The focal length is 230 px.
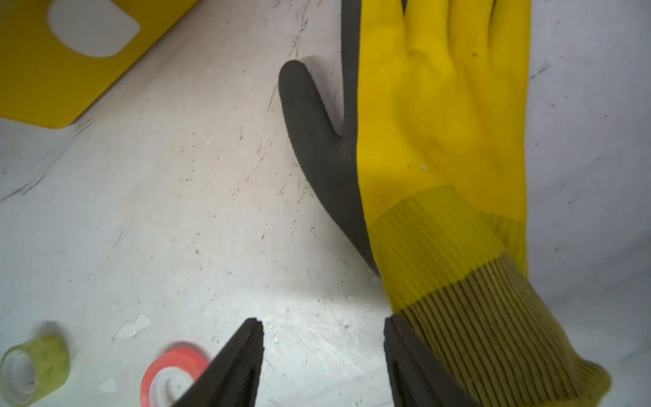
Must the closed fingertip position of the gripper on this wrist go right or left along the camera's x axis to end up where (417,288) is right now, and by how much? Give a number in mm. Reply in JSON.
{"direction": "right", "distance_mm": 38}

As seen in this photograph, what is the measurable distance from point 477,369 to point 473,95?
0.359 feet

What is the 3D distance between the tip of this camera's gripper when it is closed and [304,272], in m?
0.054

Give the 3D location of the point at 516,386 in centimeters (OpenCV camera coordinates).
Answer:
(6.9, 6.2, 8.0)

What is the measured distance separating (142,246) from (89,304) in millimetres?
65

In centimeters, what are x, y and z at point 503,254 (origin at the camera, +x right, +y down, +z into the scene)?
(7.4, 2.1, 9.2)

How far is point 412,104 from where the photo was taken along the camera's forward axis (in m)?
0.107

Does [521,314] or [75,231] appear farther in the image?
[75,231]

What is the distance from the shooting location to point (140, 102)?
0.178 metres

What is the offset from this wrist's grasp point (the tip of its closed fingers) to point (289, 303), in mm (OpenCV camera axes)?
(-22, 13, 53)

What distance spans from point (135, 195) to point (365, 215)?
179 mm

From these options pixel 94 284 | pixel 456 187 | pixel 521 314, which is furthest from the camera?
pixel 94 284

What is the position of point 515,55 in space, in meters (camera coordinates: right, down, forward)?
(0.094, -0.064, 0.110)

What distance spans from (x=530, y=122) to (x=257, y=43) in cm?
17.6

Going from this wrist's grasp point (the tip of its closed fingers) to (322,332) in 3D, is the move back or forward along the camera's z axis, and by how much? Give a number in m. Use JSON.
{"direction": "forward", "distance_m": 0.048}

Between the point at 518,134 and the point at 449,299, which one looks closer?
the point at 449,299

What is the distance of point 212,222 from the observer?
0.162m

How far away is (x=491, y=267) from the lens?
89 millimetres

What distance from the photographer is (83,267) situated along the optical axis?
0.183m

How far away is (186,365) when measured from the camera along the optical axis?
15.4 centimetres

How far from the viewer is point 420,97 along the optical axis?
0.108 metres

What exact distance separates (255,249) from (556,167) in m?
0.181

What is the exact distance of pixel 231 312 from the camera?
15.6cm

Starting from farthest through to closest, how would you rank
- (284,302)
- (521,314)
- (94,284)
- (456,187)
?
(94,284), (284,302), (456,187), (521,314)

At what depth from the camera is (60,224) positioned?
0.620 feet

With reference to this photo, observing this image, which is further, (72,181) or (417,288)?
(72,181)

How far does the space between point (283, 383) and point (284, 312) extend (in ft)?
0.136
